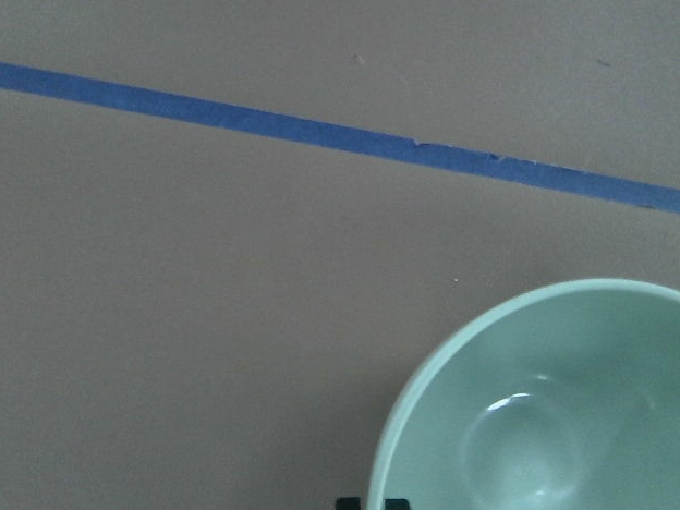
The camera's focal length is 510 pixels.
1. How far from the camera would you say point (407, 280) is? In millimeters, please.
194 mm
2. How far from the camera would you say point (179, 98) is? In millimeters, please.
195 mm
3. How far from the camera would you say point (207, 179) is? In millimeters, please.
192 mm
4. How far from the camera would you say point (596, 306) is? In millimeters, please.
177 mm
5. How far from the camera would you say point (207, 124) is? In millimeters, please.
194 mm
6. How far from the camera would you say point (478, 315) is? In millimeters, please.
195 mm
